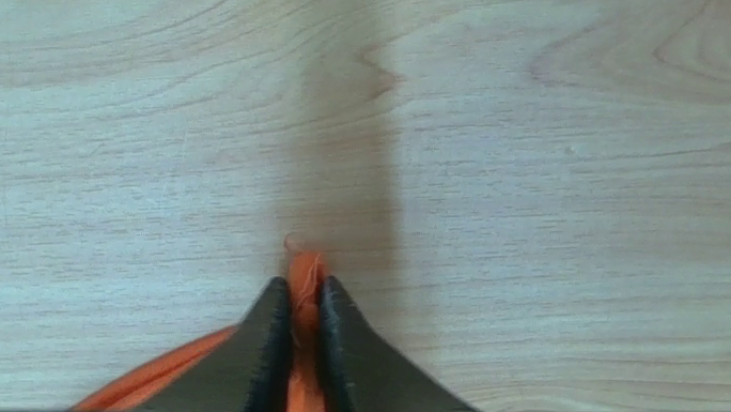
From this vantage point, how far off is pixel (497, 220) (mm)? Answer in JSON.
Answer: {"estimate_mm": 148}
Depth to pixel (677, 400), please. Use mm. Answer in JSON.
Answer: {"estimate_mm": 164}
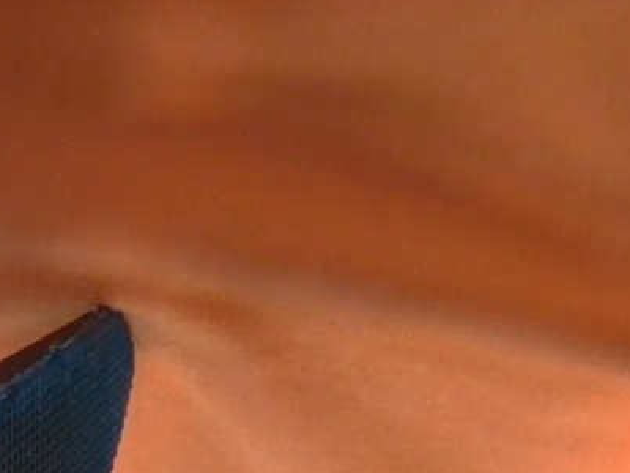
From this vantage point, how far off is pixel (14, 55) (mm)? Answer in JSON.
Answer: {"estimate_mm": 132}
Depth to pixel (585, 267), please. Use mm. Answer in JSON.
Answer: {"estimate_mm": 155}
